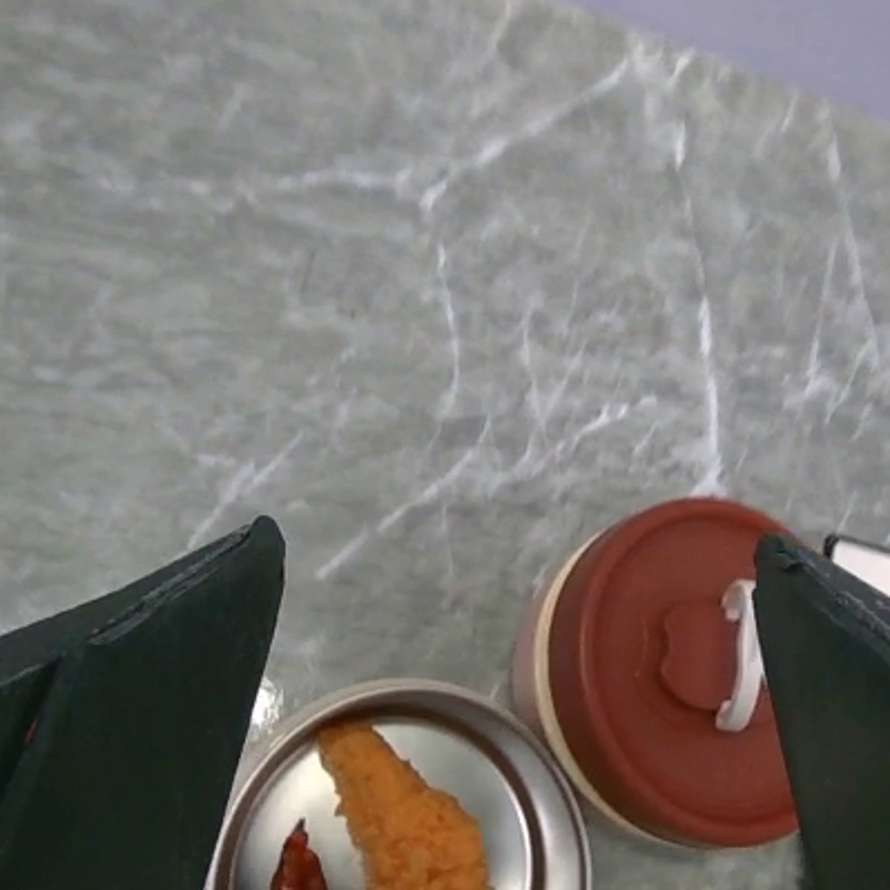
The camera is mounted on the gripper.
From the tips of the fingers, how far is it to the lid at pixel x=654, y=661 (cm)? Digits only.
14.6

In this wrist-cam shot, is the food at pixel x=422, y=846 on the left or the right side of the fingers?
left

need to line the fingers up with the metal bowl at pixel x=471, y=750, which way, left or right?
left

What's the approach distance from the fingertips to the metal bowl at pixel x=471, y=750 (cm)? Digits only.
2.8

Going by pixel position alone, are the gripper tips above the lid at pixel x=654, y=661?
yes

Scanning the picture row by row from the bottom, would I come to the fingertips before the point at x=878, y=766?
no

